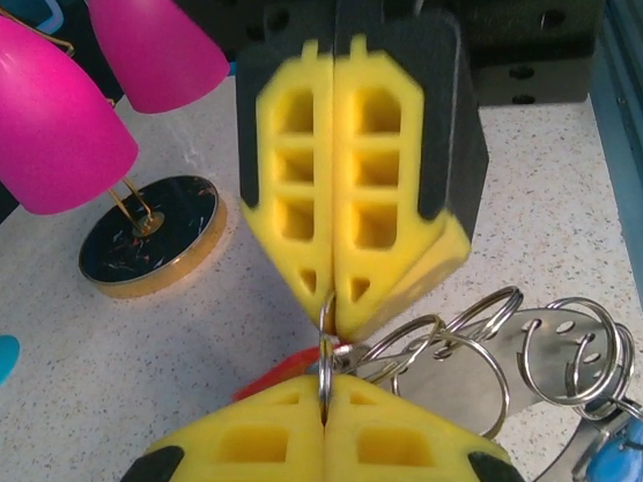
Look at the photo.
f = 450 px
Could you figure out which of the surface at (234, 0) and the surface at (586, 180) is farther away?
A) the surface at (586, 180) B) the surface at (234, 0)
A)
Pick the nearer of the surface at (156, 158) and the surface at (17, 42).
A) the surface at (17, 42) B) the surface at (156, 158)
A)
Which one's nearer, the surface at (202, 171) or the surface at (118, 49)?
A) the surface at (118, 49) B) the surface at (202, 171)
A)
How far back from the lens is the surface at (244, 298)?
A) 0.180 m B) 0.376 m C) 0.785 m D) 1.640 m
B)
